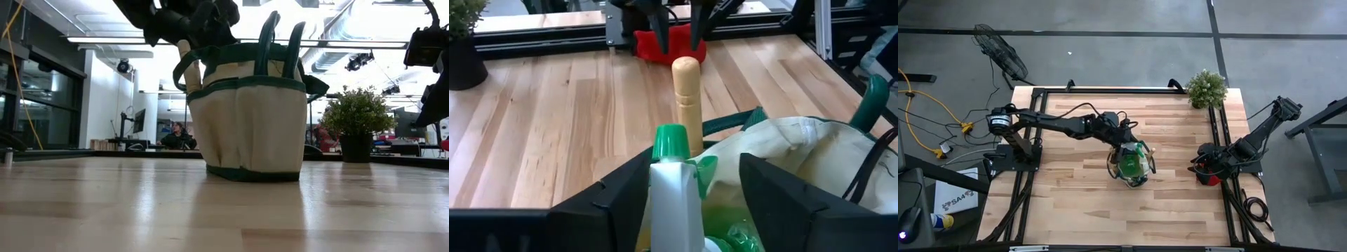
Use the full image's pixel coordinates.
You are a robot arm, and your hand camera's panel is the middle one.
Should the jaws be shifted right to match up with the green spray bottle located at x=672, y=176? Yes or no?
no

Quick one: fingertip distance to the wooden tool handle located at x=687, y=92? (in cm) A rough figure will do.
5 cm

